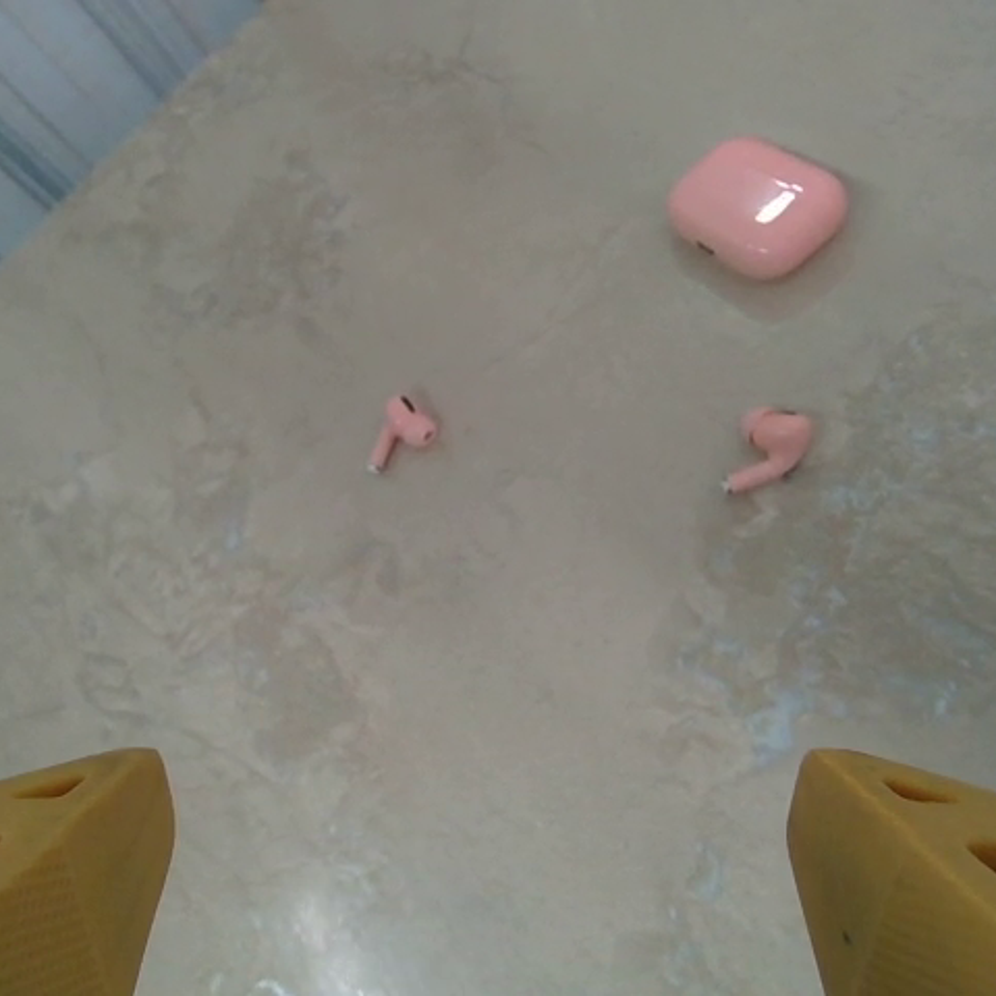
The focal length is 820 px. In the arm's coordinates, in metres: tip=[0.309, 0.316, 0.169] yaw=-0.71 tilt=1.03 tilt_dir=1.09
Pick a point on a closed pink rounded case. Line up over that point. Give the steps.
Closed pink rounded case: pixel (758, 206)
Where the gripper would land: (693, 887)
Offset right in the picture ~ 0.054 m
Offset up in the picture ~ 0.211 m
Picture right, in the arm's axes = (cos(yaw), sin(yaw)) = (cos(-0.71), sin(-0.71)) = (0.758, -0.652)
Picture up, in the arm's axes = (-sin(yaw), cos(yaw)) = (0.652, 0.758)
Move = offset right * picture right + offset up * picture up = 0.054 * (0.758, -0.652) + 0.211 * (0.652, 0.758) = (0.179, 0.125) m
Goal = tip + move = (0.309, 0.316) + (0.179, 0.125) = (0.488, 0.441) m
Distance to move = sqrt(0.179**2 + 0.125**2) = 0.218 m
Lined up before the move (within 0.02 m)? 0.218 >= 0.02, so no
